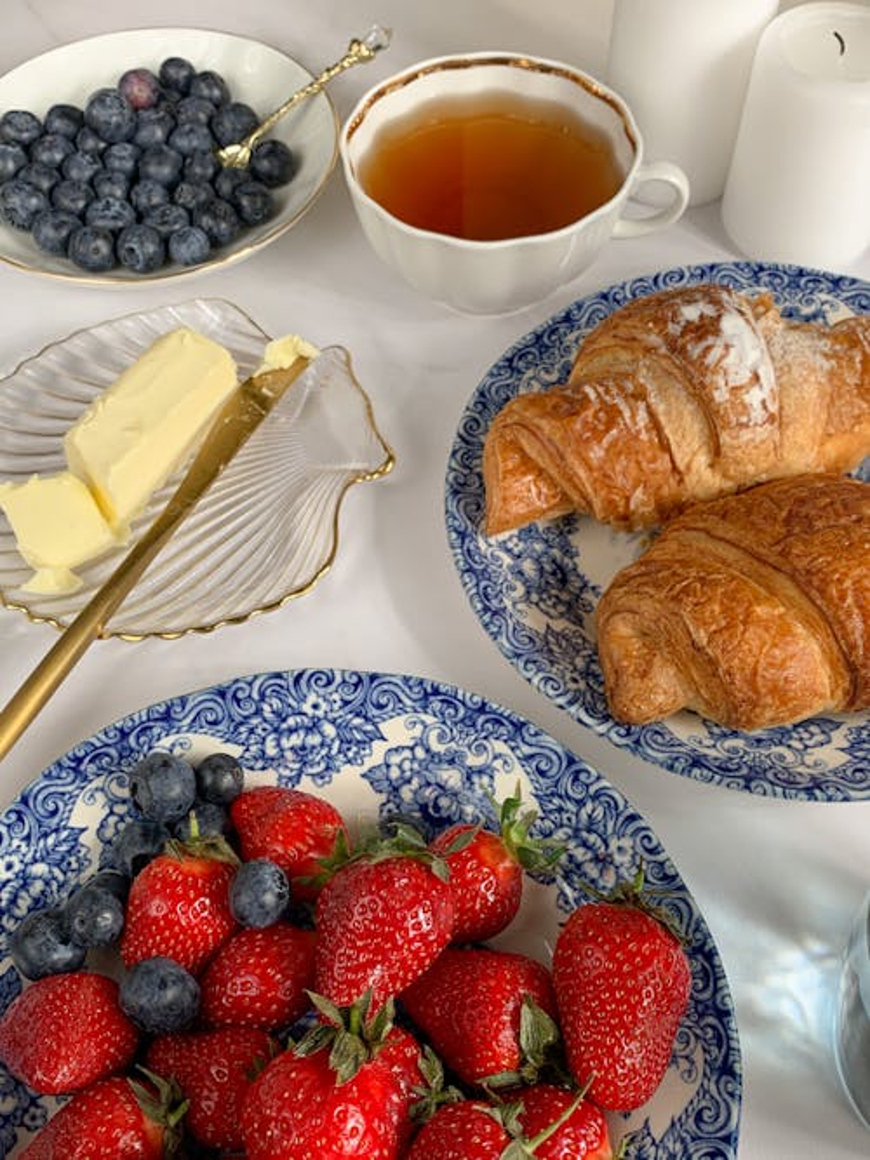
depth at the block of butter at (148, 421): 20 in
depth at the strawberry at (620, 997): 16 in
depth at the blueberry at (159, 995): 16 in
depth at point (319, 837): 17 in
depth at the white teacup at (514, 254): 20 in
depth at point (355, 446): 20 in
